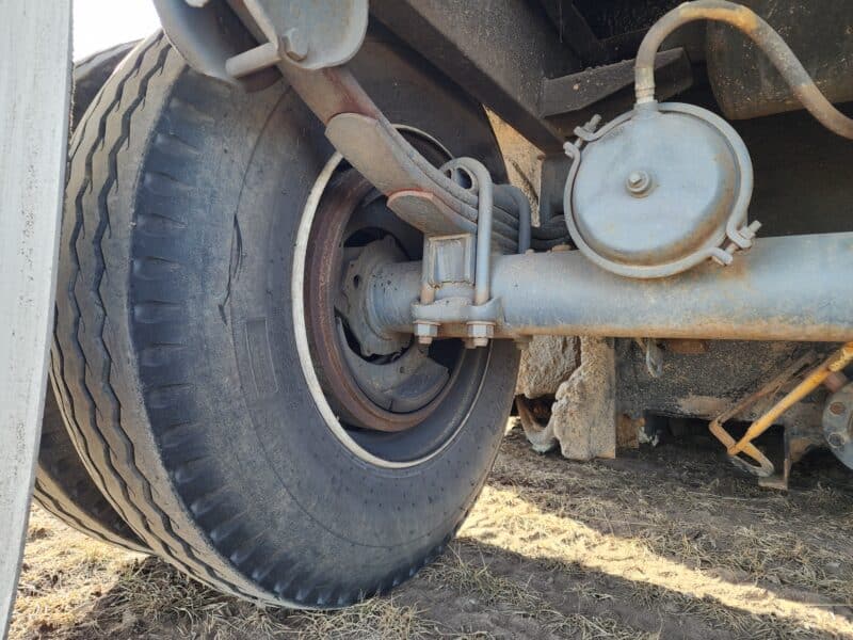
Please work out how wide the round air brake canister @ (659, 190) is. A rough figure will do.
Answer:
About 208 millimetres.
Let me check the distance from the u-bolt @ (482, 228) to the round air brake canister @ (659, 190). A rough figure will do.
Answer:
About 219 millimetres.
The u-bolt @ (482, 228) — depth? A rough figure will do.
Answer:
About 915 millimetres.
